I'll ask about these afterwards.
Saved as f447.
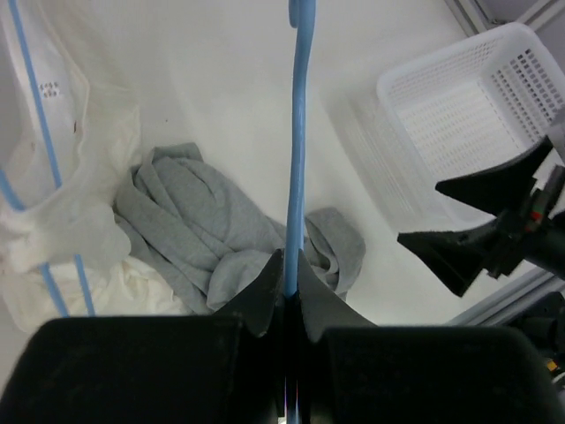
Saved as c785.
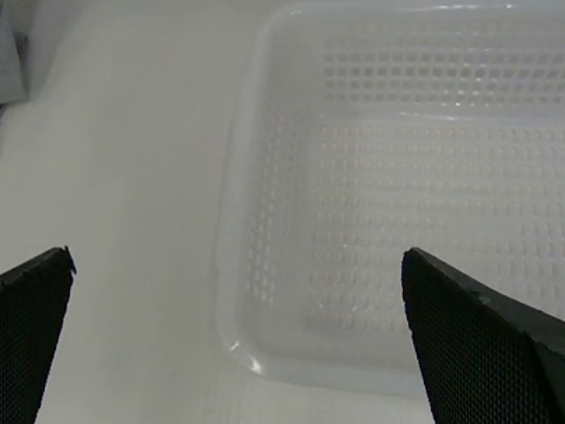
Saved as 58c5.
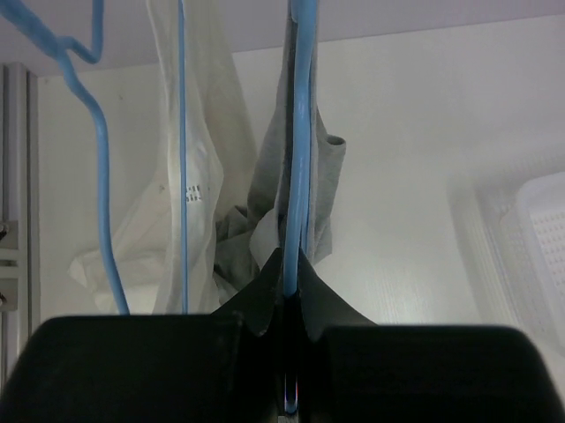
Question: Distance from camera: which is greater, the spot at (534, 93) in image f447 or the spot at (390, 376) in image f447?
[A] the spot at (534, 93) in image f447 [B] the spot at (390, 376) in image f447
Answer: A

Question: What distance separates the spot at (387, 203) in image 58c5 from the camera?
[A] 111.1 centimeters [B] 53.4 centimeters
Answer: B

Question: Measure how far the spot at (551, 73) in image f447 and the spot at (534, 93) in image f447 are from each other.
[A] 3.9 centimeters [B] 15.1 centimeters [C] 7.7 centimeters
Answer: A

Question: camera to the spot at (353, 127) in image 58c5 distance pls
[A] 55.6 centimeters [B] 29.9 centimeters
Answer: A

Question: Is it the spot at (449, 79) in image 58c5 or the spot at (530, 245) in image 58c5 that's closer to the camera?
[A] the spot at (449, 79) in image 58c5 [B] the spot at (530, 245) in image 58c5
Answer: B

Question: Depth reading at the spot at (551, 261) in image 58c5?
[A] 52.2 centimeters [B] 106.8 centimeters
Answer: A

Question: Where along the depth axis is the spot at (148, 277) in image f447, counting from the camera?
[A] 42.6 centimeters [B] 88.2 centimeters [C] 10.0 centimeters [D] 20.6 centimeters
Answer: A

